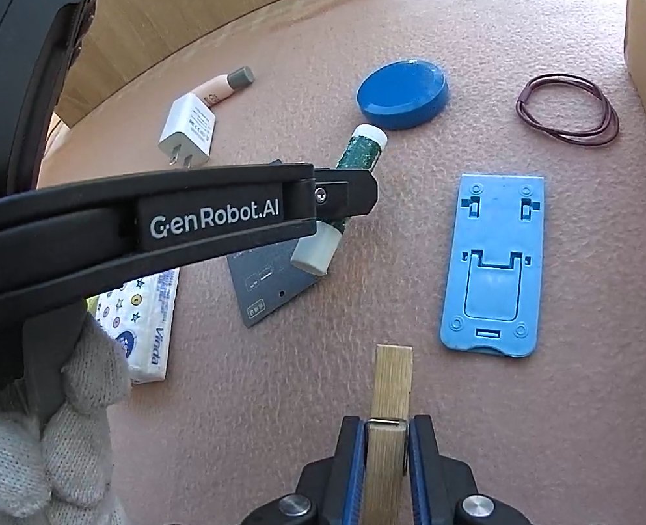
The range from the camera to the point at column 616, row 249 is 13 centimeters.
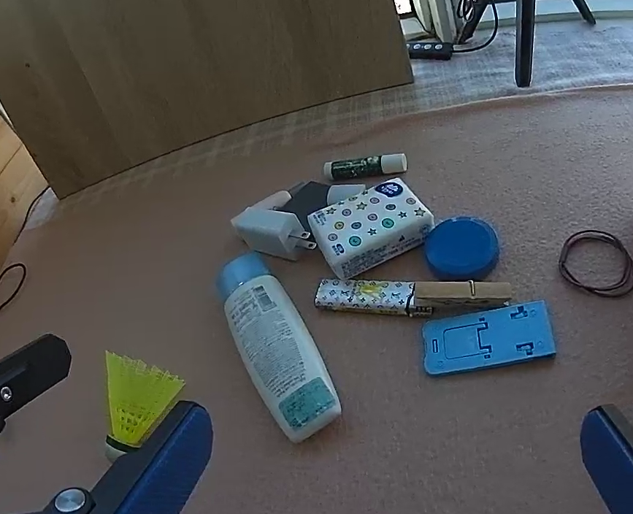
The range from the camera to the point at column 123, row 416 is 28 centimeters.
